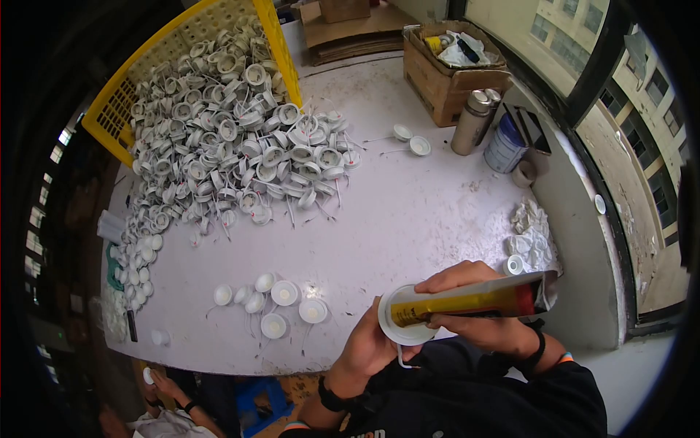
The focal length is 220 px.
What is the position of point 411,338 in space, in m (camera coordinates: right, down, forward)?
(0.059, 0.129, 0.204)

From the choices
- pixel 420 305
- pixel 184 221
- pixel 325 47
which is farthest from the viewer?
pixel 325 47

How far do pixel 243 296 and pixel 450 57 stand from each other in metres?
1.02

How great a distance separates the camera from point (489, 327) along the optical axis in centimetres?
15.0

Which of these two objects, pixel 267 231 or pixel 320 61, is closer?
pixel 267 231

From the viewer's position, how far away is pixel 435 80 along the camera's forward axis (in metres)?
0.60

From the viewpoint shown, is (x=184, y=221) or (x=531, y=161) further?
(x=184, y=221)

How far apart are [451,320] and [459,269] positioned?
4.2 centimetres

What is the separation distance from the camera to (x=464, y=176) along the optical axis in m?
0.68

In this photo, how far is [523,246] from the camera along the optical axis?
539 mm

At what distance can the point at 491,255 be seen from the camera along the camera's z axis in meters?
0.58

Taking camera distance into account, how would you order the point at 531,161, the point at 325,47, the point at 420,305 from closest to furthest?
the point at 420,305 → the point at 531,161 → the point at 325,47

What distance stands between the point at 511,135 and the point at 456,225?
32.7cm

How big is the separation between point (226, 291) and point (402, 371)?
1.808 ft

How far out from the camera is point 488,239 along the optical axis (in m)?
0.60

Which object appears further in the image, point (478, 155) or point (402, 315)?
point (478, 155)

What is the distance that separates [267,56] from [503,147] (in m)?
0.86

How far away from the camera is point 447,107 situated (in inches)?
26.02

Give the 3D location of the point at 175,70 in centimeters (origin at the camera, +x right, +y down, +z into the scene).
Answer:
(-73.4, -59.1, 53.9)

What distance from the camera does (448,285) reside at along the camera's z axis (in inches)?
6.17

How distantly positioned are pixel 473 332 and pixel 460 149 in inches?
26.58

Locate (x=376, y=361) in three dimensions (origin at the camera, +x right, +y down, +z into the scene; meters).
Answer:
(0.027, 0.182, 0.235)

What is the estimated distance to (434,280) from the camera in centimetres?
17.0
